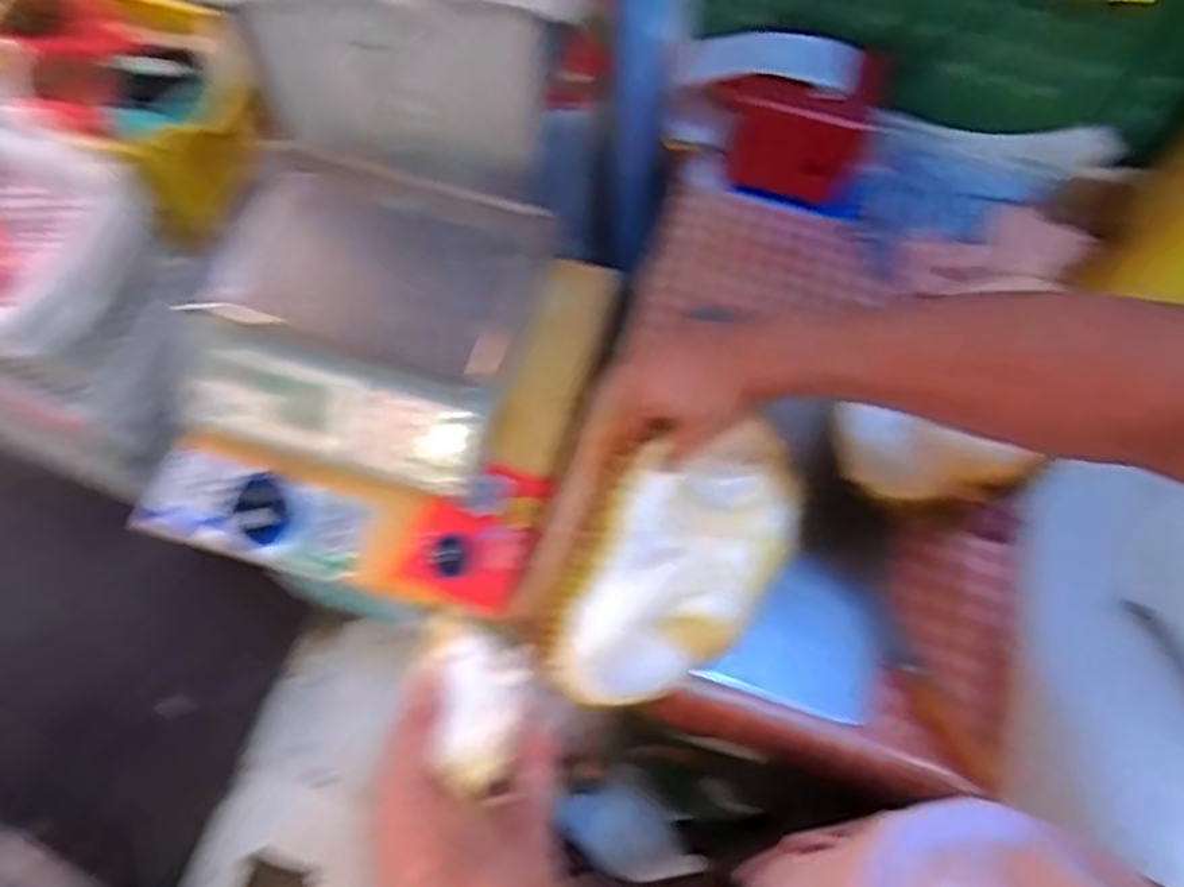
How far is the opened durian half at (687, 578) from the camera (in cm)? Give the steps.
Edge pixels: (764, 418), (584, 705)
Real span ≈ 25.6 cm
Apparent span = √((764 − 584)² + (705 − 418)²) = 339 px
Focal length ≈ 770 px
Distance = focal length × real span / apparent span = 770 × 25.6 / 339 = 58.1 cm
